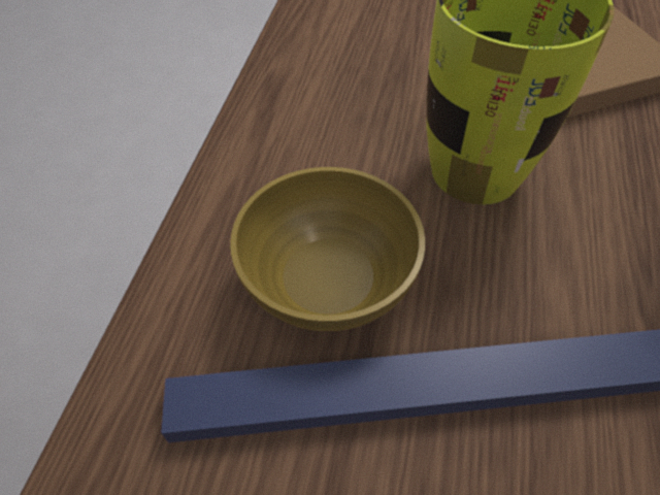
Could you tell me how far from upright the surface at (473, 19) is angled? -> 2°
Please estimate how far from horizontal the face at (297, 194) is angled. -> 70°
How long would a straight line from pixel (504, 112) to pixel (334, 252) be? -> 13.0 cm
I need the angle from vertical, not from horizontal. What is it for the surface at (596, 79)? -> 90°
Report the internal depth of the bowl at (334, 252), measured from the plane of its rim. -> 3.9 cm
